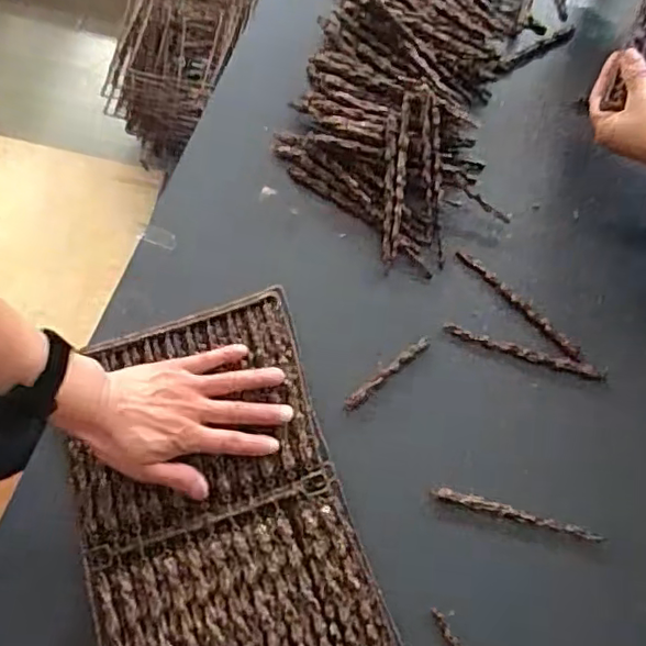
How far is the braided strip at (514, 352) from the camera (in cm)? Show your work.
Edges: (443, 330), (605, 376)
True size ≈ 15.8 cm
Apparent size = sqrt((605 - 443)^2 + (376 - 330)^2) = 168 px
Focal length ≈ 640 px
Depth = focal length * true size / apparent size = 640 * 15.8 / 168 = 60.2 cm
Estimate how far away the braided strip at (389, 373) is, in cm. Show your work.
Edges: (344, 409), (427, 338)
True size ≈ 10.1 cm
Apparent size = sqrt((427 - 344)^2 + (409 - 338)^2) = 109 px
Depth = focal length * true size / apparent size = 640 * 10.1 / 109 = 59.3 cm
